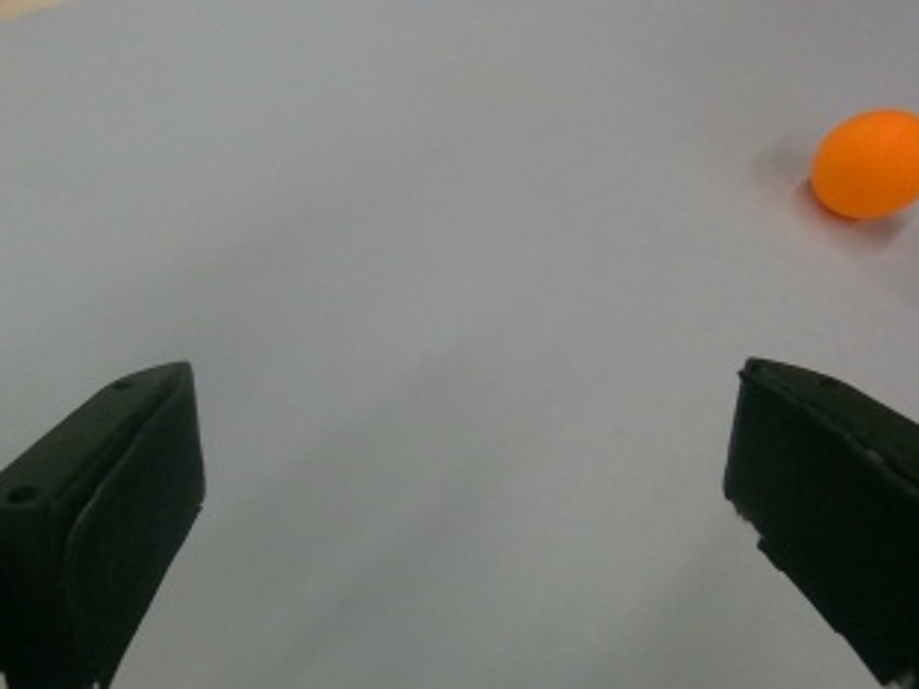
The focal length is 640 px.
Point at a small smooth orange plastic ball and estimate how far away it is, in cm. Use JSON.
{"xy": [879, 154], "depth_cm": 22.8}
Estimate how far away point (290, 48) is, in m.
0.284
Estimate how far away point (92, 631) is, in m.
0.068
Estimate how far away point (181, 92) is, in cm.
26.3
